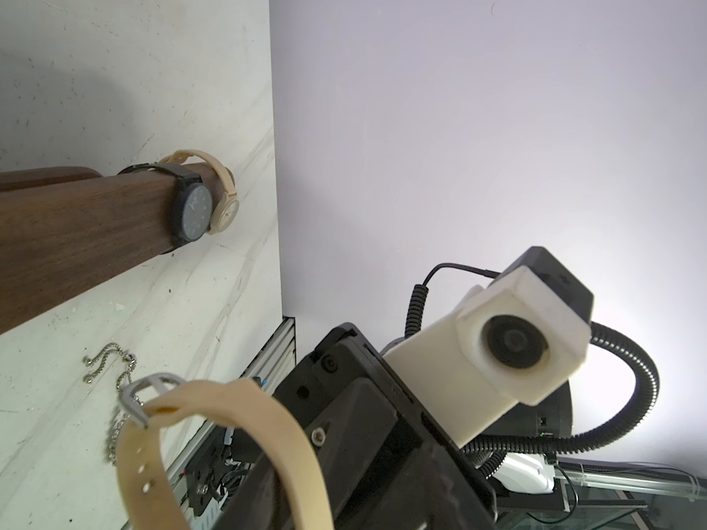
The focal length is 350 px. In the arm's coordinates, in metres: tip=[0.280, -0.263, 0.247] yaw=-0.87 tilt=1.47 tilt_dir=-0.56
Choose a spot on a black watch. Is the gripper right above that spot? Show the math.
Black watch: pixel (190, 211)
Going straight down, the gripper lands at: (139, 449)
Gap right in the image ≈ 0.150 m
Gap up in the image ≈ 0.061 m
Image right, in the arm's axes = (cos(yaw), sin(yaw)) = (cos(-0.87), sin(-0.87)) = (0.645, -0.764)
Image up, in the arm's axes = (-sin(yaw), cos(yaw)) = (0.764, 0.645)
Move = gap right * image right + gap up * image up = 0.150 * (0.645, -0.764) + 0.061 * (0.764, 0.645) = (0.143, -0.075) m
New position = tip + move = (0.280, -0.263) + (0.143, -0.075) = (0.423, -0.338) m
Length of the move = sqrt(0.143^2 + (-0.075)^2) = 0.161 m
Lined up (within 0.02 m)? 0.161 >= 0.02, so no
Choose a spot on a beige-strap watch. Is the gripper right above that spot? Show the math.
Beige-strap watch: pixel (139, 495)
Going straight down, the gripper lands at: (139, 449)
Gap right in the image ≈ -0.003 m
Gap up in the image ≈ -0.012 m
Image right, in the arm's axes = (cos(yaw), sin(yaw)) = (cos(-0.87), sin(-0.87)) = (0.645, -0.764)
Image up, in the arm's axes = (-sin(yaw), cos(yaw)) = (0.764, 0.645)
Move = gap right * image right + gap up * image up = -0.003 * (0.645, -0.764) + (-0.012) * (0.764, 0.645) = (-0.011, -0.005) m
New position = tip + move = (0.280, -0.263) + (-0.011, -0.005) = (0.269, -0.268) m
Length of the move = sqrt((-0.011)^2 + (-0.005)^2) = 0.012 m
Lined up (within 0.02 m)? 0.012 < 0.02, so yes
